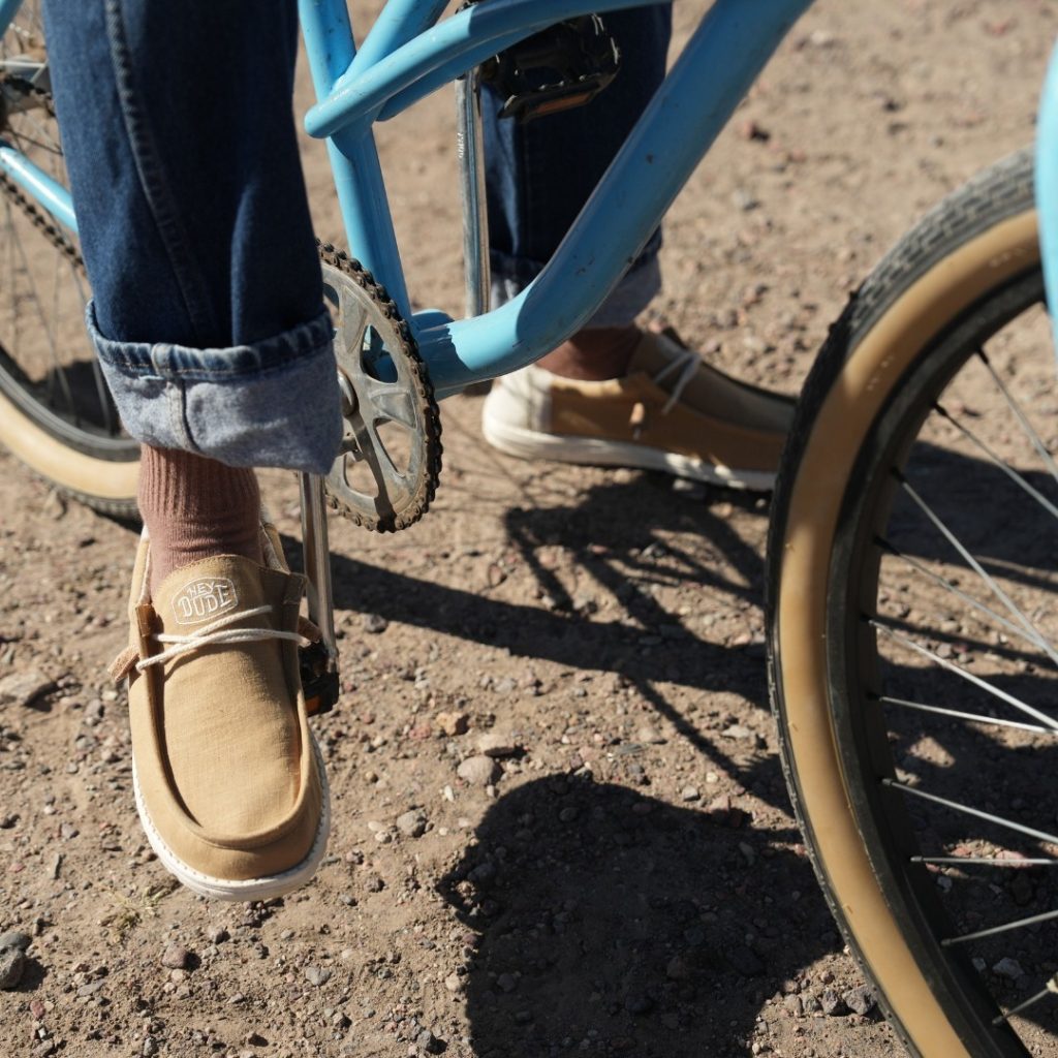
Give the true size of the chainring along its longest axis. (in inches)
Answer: 6.7 inches
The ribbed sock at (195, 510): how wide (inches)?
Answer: 3.4 inches
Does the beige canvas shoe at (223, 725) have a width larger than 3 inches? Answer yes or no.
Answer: Yes
